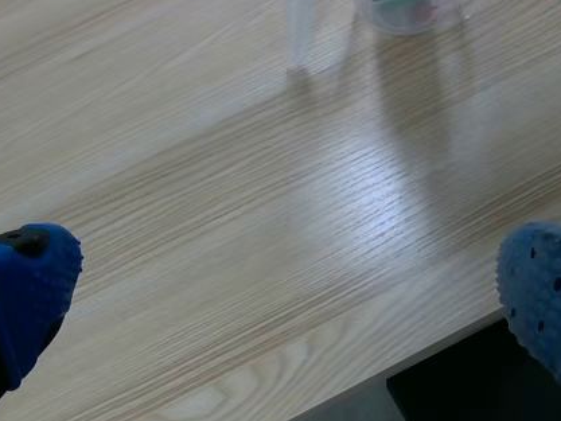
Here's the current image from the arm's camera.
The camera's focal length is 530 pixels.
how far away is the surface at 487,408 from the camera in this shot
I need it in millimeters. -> 452 millimeters.
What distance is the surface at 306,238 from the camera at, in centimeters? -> Maybe 31.6 centimeters.
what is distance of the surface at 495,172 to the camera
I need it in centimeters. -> I'd say 31.8 centimeters.
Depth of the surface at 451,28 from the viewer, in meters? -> Somewhere near 0.380 meters.
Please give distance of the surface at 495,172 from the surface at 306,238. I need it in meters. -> Around 0.118 meters.
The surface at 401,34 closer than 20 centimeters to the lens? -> No.
